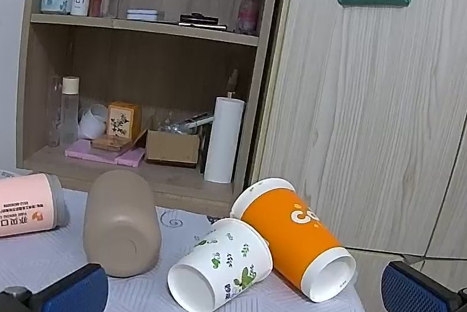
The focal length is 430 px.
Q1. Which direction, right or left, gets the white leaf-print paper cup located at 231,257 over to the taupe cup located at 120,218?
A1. left

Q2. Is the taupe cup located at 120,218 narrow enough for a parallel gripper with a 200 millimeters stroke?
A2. Yes.

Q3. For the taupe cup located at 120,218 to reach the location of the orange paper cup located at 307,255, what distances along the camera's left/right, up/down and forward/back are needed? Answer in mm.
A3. 171 right, 38 down and 33 forward

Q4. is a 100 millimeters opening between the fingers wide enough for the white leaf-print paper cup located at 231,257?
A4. Yes.

